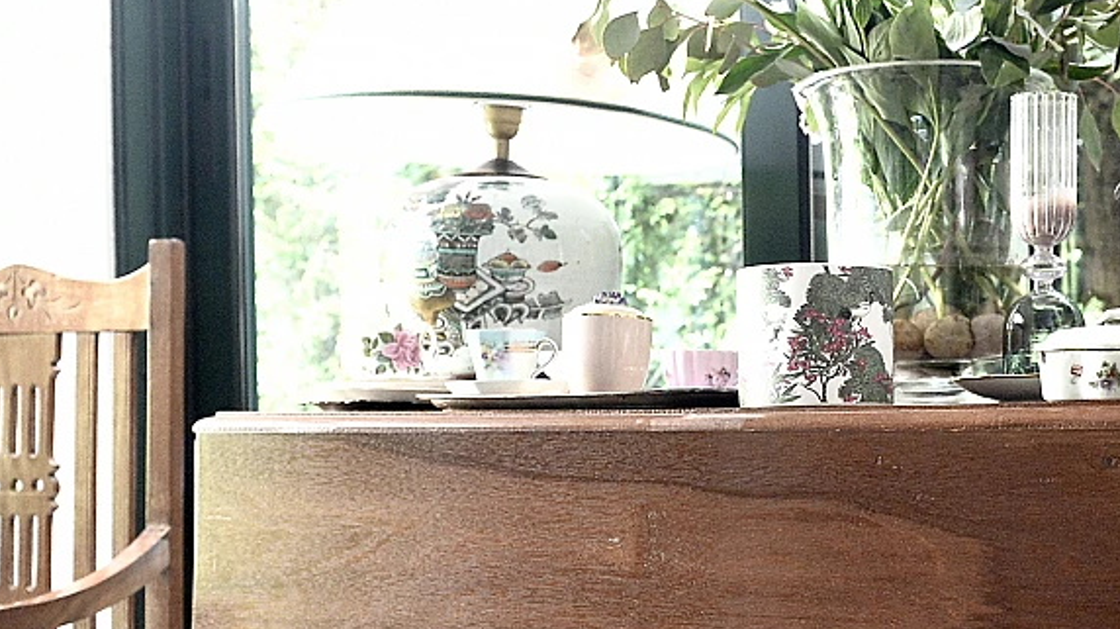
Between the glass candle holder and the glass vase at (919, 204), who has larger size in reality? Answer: The glass vase.
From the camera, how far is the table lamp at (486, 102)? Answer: 1.89m.
